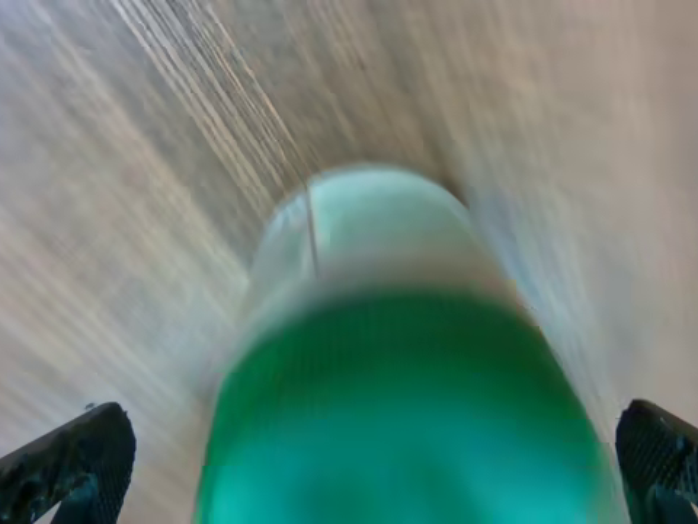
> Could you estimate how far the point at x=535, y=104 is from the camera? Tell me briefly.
Its depth is about 12.8 centimeters.
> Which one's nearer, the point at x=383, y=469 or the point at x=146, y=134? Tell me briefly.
That's the point at x=383, y=469.
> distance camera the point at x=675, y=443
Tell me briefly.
It's 7.2 centimeters away.
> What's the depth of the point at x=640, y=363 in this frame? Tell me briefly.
It's 17.8 centimeters away.
